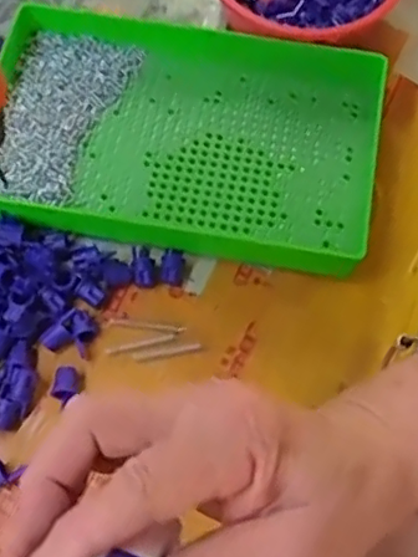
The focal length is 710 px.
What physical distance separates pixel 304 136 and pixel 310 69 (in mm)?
47

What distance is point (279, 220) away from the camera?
43.2 cm

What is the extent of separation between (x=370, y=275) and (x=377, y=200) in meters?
0.053

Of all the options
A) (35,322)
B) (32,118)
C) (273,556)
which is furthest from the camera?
(32,118)

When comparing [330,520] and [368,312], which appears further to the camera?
[368,312]

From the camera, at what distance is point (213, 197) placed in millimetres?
438

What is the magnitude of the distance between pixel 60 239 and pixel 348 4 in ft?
0.836

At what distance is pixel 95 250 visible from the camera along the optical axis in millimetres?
427

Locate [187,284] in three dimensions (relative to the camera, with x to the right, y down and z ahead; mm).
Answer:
(-13, 3, 427)

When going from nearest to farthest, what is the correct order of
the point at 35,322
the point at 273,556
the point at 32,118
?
1. the point at 273,556
2. the point at 35,322
3. the point at 32,118

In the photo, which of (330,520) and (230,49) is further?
(230,49)

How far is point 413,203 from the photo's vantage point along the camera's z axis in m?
0.453

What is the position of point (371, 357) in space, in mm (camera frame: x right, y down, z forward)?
(93, 45, 405)

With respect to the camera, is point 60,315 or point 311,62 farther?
point 311,62

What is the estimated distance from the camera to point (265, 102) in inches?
18.39

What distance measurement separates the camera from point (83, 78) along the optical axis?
0.465m

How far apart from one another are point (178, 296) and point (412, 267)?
0.475 ft

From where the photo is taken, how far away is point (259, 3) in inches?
19.72

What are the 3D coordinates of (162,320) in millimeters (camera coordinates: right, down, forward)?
(-28, 25, 419)

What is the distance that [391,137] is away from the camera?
1.550 ft

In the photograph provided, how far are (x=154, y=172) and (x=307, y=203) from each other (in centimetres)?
9.8

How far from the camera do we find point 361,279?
42.9 centimetres

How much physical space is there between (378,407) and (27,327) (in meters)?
0.213
